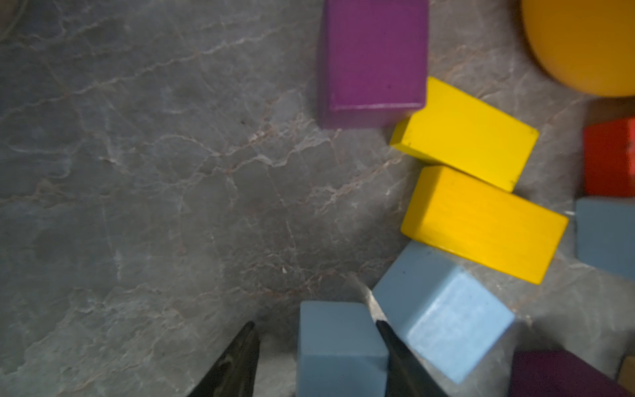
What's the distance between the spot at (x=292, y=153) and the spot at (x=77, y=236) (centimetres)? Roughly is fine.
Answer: Roughly 9 cm
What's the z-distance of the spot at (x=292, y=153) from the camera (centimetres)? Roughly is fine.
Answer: Roughly 9 cm
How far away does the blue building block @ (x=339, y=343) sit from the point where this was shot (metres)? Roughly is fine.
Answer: Roughly 0.07 m
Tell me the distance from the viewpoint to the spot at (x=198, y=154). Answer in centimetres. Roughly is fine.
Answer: Roughly 9 cm
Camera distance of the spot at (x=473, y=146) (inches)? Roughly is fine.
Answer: Roughly 3 in
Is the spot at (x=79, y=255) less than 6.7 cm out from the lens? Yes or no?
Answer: No
